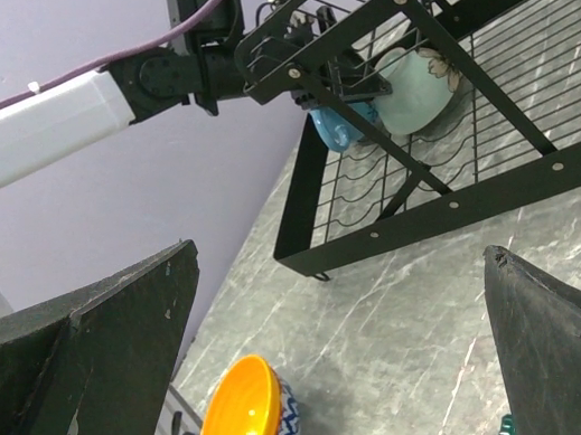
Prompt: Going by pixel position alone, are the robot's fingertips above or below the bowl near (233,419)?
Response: The robot's fingertips appear above the bowl near (233,419) in the image.

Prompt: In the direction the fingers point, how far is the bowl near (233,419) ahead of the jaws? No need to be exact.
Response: In the gripper's forward direction, the gap from the tips to the bowl near (233,419) measures 6 cm.

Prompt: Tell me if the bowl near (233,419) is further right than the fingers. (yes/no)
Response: no

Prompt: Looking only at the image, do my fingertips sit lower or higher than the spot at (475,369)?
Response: In the image, the fingertips appear higher than the spot at (475,369).

